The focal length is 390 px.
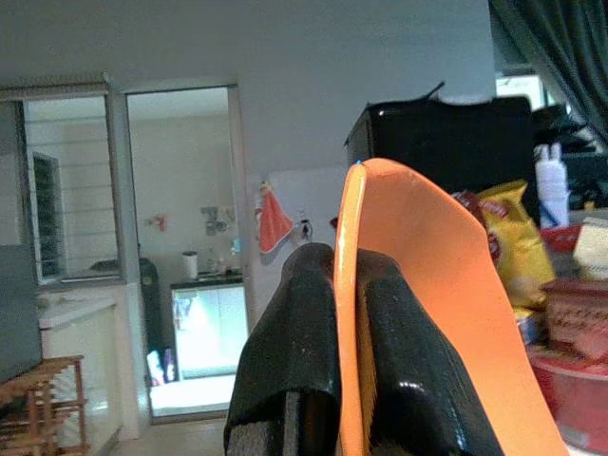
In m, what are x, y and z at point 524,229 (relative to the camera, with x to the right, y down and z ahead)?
(0.277, 0.002, 0.489)

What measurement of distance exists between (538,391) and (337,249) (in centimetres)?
15.5

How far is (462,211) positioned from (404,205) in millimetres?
43

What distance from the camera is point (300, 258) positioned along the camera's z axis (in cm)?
8.2

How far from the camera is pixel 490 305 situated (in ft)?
0.580

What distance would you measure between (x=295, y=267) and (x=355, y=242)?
0.013 meters

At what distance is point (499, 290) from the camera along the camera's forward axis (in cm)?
17.7

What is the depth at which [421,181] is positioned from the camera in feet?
0.422

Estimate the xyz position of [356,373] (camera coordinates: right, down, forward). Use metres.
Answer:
(0.009, 0.025, 0.066)

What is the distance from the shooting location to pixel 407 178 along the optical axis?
0.119 meters

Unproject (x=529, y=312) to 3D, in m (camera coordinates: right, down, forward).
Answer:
(0.281, 0.106, 0.485)

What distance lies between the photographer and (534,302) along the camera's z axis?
481mm

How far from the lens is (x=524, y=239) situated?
487 mm

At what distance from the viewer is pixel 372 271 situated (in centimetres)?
7.7

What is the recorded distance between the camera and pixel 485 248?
0.570 ft
